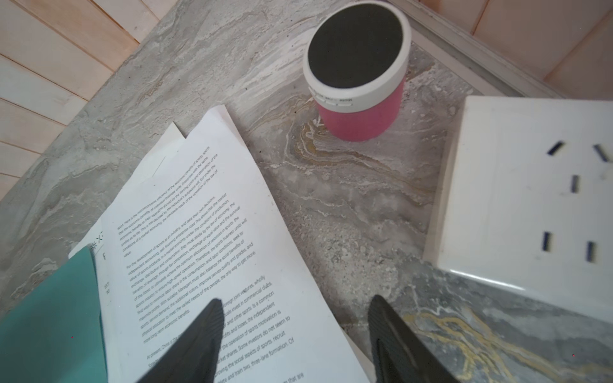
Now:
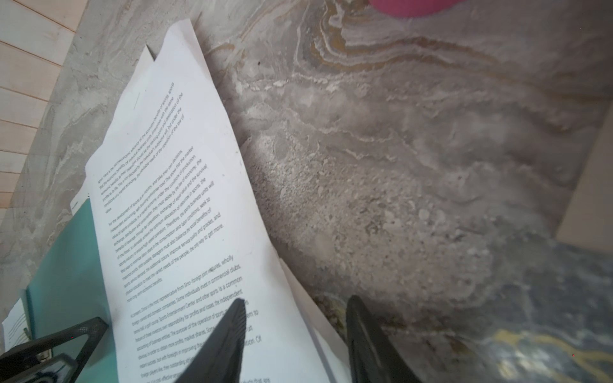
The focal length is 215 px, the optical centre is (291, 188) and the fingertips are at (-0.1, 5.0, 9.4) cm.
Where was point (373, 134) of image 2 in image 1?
[333, 202]
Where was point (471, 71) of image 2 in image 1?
[380, 173]
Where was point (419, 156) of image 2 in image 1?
[358, 216]
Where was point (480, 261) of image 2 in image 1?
[392, 274]
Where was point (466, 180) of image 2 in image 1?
[382, 229]
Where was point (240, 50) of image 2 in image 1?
[246, 141]
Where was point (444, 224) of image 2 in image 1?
[373, 254]
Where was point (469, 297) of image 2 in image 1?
[389, 296]
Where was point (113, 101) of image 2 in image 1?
[126, 162]
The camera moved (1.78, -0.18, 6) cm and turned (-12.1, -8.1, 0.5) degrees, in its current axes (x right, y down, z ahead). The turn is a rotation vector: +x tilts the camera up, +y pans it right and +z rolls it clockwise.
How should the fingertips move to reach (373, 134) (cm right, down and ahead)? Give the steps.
Same point in image 1: (333, 202)
Lens distortion: small, but non-square pixels can throw off triangulation
Depth: about 9.7 cm
Right of the camera = (x - centre x) * depth / focal length = (373 - 291) * 9.7 / 215 = 3.7 cm
Down from the camera = (y - centre y) * depth / focal length = (134 - 188) * 9.7 / 215 = -2.4 cm
Offset = (right, down, depth) - fingertips = (3.7, -2.4, 9.7) - (-0.1, 5.0, 9.4) = (3.8, -7.4, 0.3) cm
Between the fingers? no
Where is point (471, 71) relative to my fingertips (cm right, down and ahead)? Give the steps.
Same point in image 1: (380, 173)
Lens distortion: small, but non-square pixels can throw off triangulation
Depth: about 8.0 cm
Right of the camera: about 6.8 cm
Down from the camera: about -4.1 cm
Offset = (right, down, depth) - fingertips = (6.8, -4.1, 8.0) - (-0.1, 5.0, 9.4) = (6.9, -9.1, -1.4) cm
Between the fingers? no
